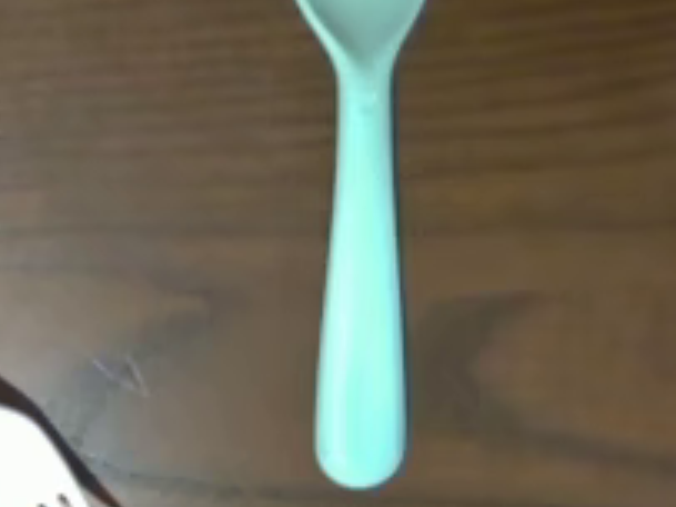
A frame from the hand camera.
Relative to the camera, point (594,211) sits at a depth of 29.1 cm.
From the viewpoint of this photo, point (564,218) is 28.9 cm away.
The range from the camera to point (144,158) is 26.6 cm.
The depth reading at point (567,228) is 29.0 cm.
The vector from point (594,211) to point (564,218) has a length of 0.7 cm.
